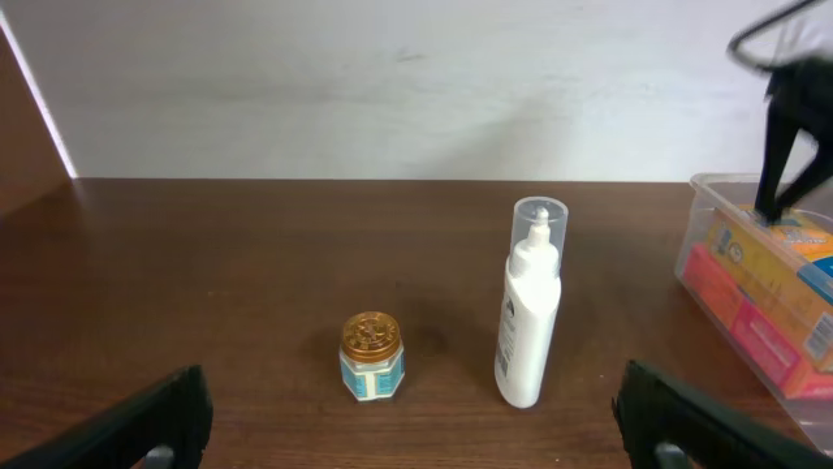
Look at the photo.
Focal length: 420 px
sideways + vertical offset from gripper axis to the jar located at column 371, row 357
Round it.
Left: 3 centimeters / down: 11 centimeters

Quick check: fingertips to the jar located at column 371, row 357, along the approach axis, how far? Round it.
About 14 centimeters

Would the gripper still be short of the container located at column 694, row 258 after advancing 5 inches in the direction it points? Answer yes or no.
Yes

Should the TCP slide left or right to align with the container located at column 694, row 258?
Right

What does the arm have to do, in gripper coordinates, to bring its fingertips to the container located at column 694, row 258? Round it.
Right: 26 centimeters / down: 12 centimeters / forward: 27 centimeters

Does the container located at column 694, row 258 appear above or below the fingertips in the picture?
Above

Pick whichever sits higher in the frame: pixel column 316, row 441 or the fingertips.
The fingertips

